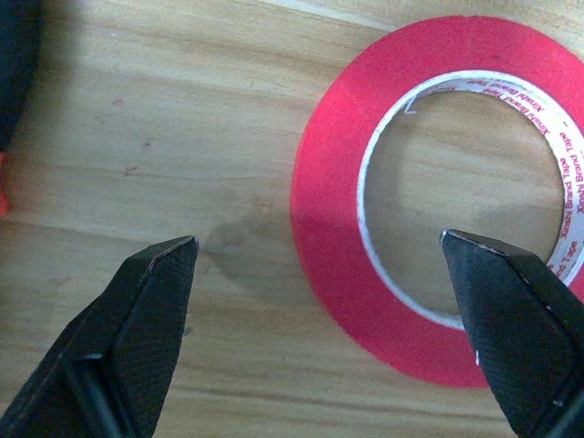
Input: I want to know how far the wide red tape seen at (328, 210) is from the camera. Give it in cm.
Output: 10.7
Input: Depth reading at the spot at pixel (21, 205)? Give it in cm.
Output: 10.3
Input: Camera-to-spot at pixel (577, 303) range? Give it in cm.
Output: 6.4
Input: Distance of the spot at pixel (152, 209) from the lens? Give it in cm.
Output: 10.8
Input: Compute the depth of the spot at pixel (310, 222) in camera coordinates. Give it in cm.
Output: 10.7
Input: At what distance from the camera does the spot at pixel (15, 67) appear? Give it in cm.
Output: 9.8
